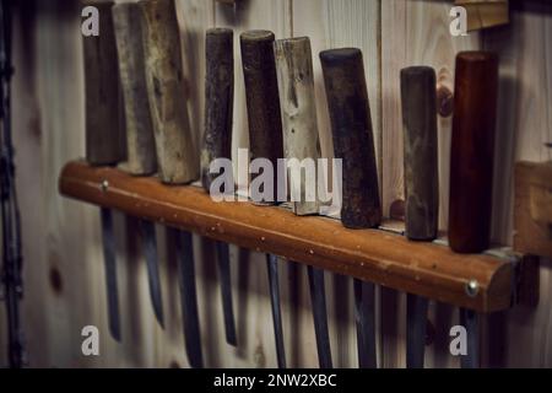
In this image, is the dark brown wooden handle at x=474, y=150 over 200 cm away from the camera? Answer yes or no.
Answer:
No.
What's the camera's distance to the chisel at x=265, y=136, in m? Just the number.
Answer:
1.159
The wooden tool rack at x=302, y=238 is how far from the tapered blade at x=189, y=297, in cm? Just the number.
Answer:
16.7
